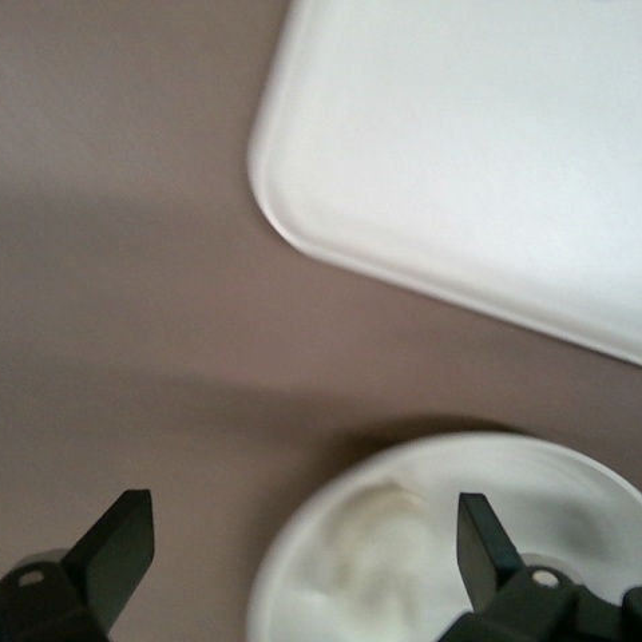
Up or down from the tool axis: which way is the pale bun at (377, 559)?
down
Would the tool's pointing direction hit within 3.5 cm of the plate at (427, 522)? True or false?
False
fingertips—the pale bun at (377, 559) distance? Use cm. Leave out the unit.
8.9
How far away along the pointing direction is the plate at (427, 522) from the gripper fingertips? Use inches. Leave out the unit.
2.7
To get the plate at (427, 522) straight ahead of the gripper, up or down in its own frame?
down
